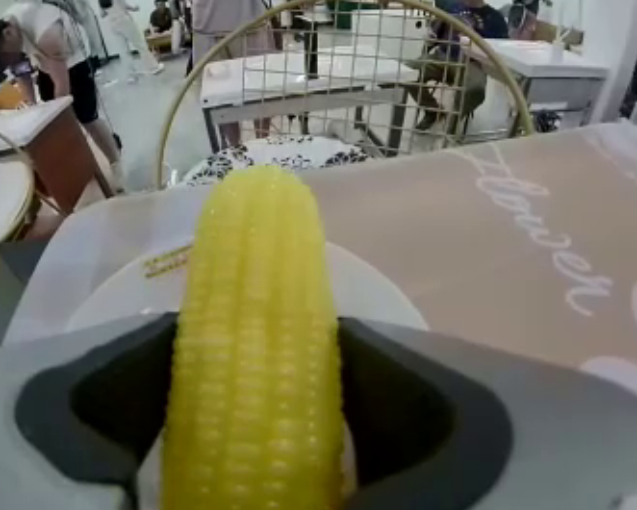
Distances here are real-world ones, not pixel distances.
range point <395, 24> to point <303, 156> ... 368 cm.
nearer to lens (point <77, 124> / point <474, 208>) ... Point <474, 208>.
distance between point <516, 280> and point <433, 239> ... 5 cm.
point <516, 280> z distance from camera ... 15 cm.
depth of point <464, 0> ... 145 cm.
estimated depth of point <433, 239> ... 16 cm.
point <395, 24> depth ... 285 cm.
